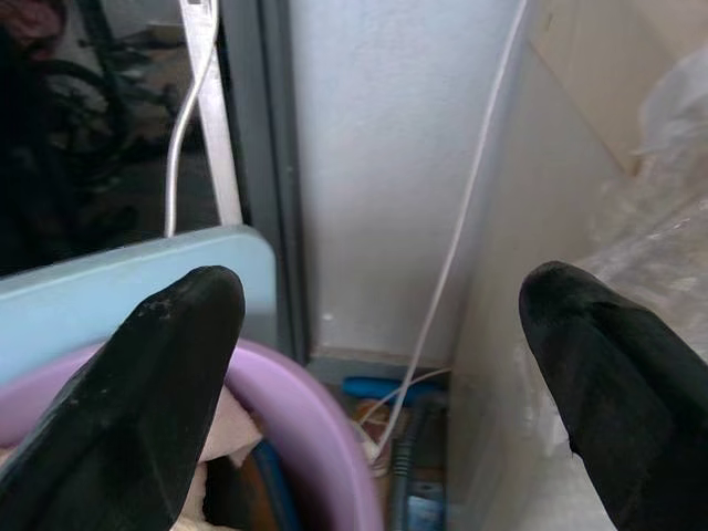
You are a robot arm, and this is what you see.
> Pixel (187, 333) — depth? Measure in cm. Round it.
Pixel (187, 333) sits about 7 centimeters away.
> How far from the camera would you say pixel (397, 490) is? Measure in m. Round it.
Roughly 0.79 meters from the viewpoint.
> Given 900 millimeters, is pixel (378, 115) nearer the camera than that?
Yes
